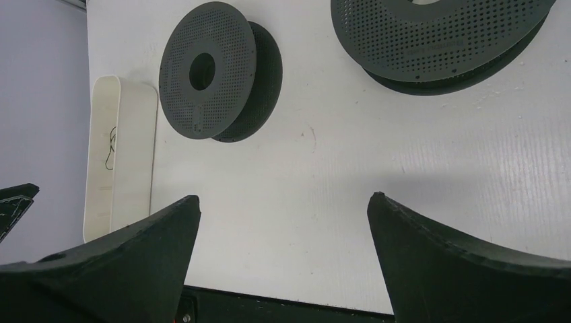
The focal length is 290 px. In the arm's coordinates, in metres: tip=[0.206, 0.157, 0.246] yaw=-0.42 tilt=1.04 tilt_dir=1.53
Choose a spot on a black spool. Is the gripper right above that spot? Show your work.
Black spool: at (221, 64)
Going straight down, the gripper lands at: (385, 183)
Offset right in the picture ≈ -0.202 m
Offset up in the picture ≈ 0.165 m
Picture right, in the arm's axes = (cos(yaw), sin(yaw)) = (cos(-0.42), sin(-0.42)) = (0.913, -0.408)
Picture up, in the arm's axes = (-sin(yaw), cos(yaw)) = (0.408, 0.913)
Move = offset right × picture right + offset up × picture up = -0.202 × (0.913, -0.408) + 0.165 × (0.408, 0.913) = (-0.117, 0.233) m
Goal = tip + move = (0.206, 0.157) + (-0.117, 0.233) = (0.089, 0.390) m
Distance to move = √((-0.117)² + 0.233²) = 0.261 m
Lined up (within 0.02 m)? 0.261 ≥ 0.02, so no
